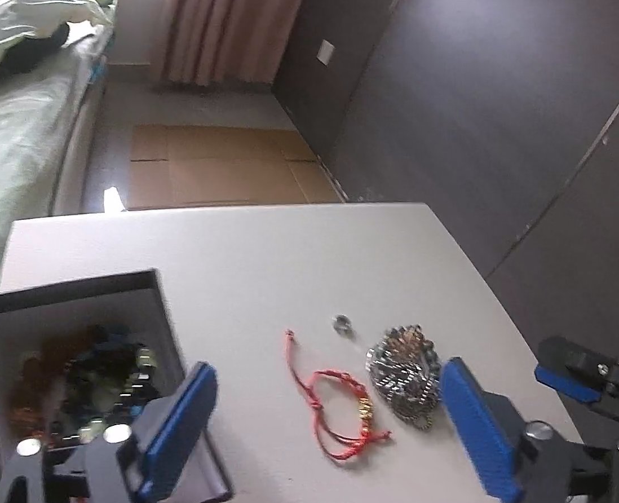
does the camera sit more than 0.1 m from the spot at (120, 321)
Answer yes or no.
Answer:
Yes
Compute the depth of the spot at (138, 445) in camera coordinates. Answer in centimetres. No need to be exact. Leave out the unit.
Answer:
7
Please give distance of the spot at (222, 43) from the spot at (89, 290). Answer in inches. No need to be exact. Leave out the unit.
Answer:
59
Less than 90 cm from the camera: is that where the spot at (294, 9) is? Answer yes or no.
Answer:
No
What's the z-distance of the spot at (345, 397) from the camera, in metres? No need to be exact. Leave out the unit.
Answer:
0.21
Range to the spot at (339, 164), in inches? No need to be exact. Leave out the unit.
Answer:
47
